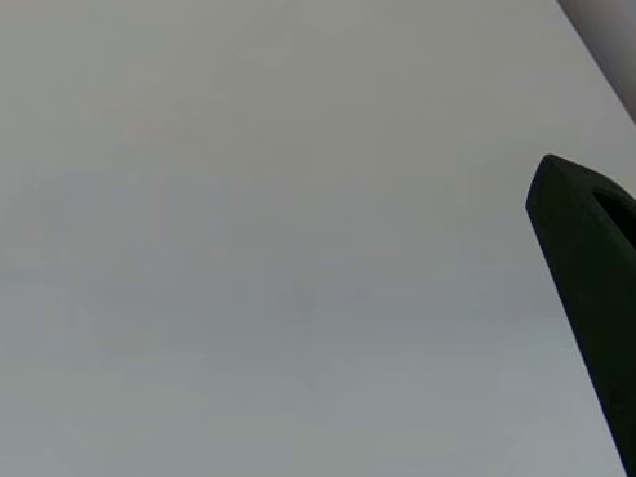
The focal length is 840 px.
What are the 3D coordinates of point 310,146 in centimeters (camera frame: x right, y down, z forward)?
(-0.7, -5.2, 48.0)

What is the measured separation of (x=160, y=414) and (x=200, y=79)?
244mm

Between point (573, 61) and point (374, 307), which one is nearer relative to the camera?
point (374, 307)

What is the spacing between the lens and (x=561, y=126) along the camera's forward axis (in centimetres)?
52.9

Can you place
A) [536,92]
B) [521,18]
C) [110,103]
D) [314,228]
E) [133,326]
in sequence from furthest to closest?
[521,18], [536,92], [110,103], [314,228], [133,326]

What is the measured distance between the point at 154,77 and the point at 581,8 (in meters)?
0.33

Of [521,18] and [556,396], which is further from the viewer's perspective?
[521,18]

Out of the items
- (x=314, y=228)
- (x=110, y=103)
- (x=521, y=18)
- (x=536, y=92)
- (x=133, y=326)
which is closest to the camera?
(x=133, y=326)

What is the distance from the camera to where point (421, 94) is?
0.53 m

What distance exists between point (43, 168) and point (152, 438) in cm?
17.8

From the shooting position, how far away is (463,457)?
0.35m

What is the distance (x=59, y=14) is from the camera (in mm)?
545

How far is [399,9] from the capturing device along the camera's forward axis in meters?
0.61

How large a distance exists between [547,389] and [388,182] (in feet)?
0.46

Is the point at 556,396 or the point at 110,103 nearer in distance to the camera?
the point at 556,396

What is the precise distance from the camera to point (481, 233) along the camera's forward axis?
451 mm

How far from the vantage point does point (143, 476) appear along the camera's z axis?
0.32m

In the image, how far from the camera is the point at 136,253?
1.313 feet

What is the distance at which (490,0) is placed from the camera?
631mm

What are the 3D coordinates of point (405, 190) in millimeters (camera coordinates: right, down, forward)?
(43, -26, 467)

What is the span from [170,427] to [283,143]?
0.648 ft

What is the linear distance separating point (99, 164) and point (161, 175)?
0.04 meters

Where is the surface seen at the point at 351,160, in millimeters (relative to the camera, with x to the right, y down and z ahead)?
(16, -44, 478)
